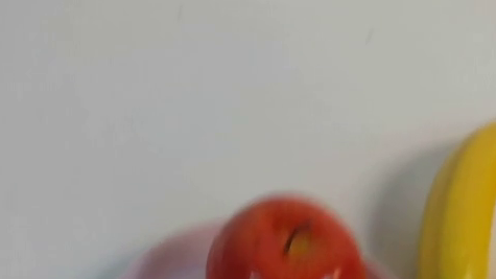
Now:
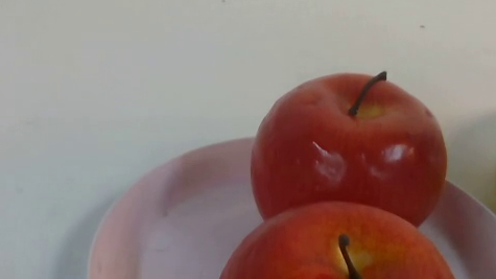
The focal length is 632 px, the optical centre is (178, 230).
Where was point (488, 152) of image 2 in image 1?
[419, 200]
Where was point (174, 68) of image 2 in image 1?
[134, 124]
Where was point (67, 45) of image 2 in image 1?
[30, 104]
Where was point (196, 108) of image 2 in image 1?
[157, 173]
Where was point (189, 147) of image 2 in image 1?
[154, 222]
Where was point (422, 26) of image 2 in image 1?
[365, 45]
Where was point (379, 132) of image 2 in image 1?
[308, 271]
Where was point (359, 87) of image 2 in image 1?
[291, 219]
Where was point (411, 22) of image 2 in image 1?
[355, 40]
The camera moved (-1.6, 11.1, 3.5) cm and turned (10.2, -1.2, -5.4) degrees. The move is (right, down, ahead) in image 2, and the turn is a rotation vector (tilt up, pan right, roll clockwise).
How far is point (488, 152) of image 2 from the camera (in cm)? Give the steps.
Same point in image 1: (419, 200)
Lens distortion: small
With the camera's turn undone = (419, 200) rotated by (-10.2, 1.2, 5.4) degrees = (433, 337)
Parallax in y = 337 - 152 = 185 px
Pixels from centre = 337 - 230 = 107 px
Depth = (focal length * move down - pixels from centre * move ahead) / parallax = (632 * 11.1 - 107 * 3.5) / 185 = (7015.2 - 374.5) / 185 = 6640.7 / 185 = 35.9 cm
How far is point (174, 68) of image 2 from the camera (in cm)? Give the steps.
Same point in image 1: (134, 124)
Lens distortion: small
With the camera's turn undone = (134, 124) rotated by (-10.2, 1.2, 5.4) degrees = (153, 234)
Parallax in y = 234 - 68 = 166 px
Pixels from centre = 234 - 230 = 4 px
Depth = (focal length * move down - pixels from centre * move ahead) / parallax = (632 * 11.1 - 4 * 3.5) / 166 = (7015.2 - 14) / 166 = 7001.2 / 166 = 42.2 cm
